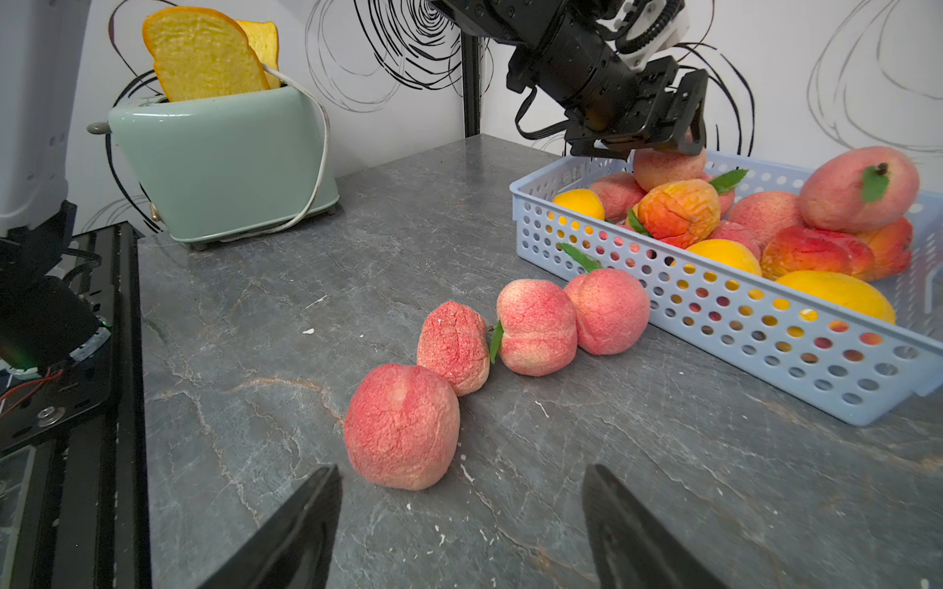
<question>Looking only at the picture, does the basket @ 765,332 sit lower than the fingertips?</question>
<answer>no</answer>
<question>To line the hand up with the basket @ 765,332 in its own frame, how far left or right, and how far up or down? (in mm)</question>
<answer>223 millimetres to the right, 45 millimetres down</answer>
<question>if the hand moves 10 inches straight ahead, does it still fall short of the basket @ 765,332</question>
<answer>no</answer>
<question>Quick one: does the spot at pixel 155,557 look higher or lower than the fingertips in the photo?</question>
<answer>lower</answer>
